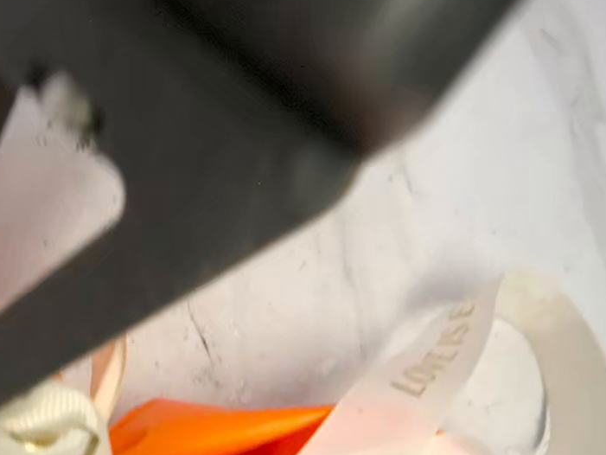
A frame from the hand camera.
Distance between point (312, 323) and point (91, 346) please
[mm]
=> 198 millimeters
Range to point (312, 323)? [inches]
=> 10.1 inches
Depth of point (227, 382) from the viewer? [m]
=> 0.238 meters
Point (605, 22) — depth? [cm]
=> 38.3 centimeters
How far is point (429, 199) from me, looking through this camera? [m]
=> 0.301 meters
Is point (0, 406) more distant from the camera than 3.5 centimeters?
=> yes
